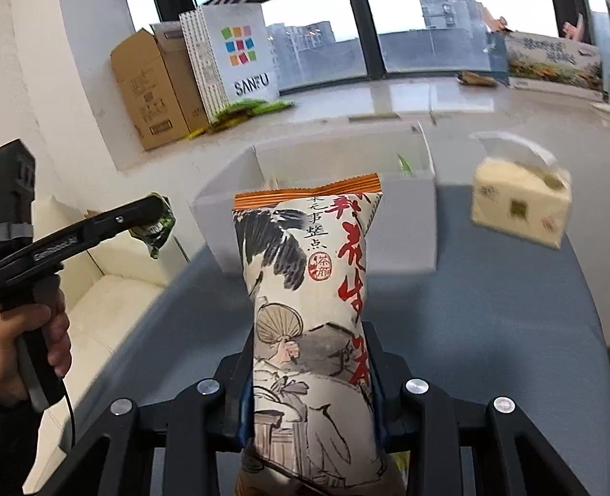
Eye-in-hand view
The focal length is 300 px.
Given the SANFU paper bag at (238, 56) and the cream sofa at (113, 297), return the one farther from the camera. cream sofa
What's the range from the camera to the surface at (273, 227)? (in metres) 0.101
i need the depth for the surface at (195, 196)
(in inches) 14.2
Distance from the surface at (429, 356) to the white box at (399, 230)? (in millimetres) 130
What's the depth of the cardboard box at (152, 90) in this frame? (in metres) 0.727
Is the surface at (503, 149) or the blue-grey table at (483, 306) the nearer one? blue-grey table at (483, 306)
